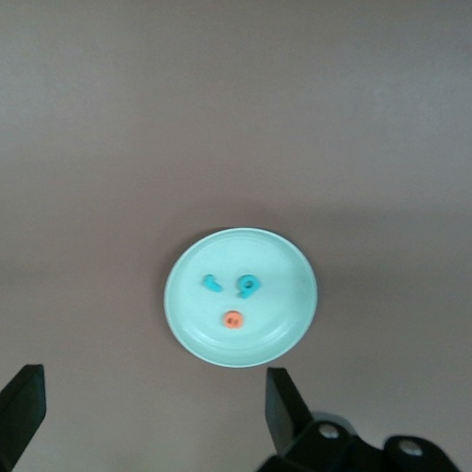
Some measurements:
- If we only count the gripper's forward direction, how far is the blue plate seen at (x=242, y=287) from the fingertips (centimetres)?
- 34.1 centimetres
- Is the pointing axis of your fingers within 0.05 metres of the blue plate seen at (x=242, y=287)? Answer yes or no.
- no
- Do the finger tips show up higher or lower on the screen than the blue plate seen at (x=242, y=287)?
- lower
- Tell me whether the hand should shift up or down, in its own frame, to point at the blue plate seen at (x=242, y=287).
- down
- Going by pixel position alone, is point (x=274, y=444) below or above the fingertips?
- below
